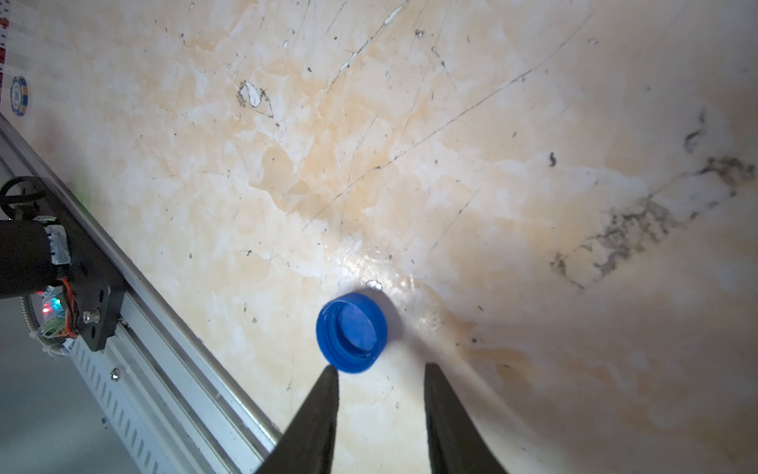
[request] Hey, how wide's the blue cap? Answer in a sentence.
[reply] The true width of the blue cap is 3 centimeters.
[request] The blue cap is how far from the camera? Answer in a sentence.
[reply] The depth of the blue cap is 13 centimeters.
